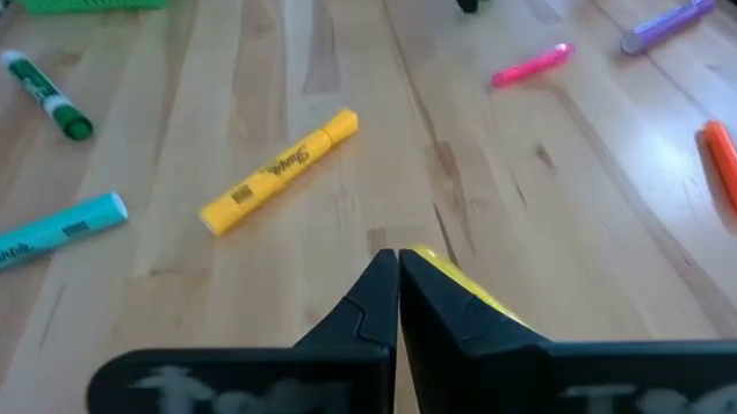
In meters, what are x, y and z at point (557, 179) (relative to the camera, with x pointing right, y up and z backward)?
(0.123, 0.018, -0.245)

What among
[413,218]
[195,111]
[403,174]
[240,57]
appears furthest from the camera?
[240,57]

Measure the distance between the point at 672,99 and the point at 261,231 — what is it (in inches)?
12.75

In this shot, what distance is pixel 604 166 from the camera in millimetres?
252

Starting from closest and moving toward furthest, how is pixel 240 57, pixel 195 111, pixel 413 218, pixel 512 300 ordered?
pixel 512 300 → pixel 413 218 → pixel 195 111 → pixel 240 57

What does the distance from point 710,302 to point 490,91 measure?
7.57 inches

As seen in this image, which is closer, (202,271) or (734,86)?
(202,271)

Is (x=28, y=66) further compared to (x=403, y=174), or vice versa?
(x=28, y=66)

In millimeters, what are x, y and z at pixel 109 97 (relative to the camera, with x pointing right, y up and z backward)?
(-203, 85, -292)

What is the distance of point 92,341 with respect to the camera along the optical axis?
0.607 ft

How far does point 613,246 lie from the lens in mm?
216

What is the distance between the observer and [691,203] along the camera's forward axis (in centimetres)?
23.4

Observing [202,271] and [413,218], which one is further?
[413,218]

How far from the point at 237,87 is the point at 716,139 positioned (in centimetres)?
34.9

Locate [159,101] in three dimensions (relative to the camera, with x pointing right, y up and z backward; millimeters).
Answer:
(-162, 82, -289)

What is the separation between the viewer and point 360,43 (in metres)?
0.34

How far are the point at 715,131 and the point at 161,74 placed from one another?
419mm

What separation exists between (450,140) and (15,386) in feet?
0.89

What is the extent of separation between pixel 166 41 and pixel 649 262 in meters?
0.41

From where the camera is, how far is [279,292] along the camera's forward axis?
0.20 meters

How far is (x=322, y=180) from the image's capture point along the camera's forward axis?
0.24 meters

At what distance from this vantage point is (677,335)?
0.613 ft

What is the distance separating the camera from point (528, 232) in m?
0.22
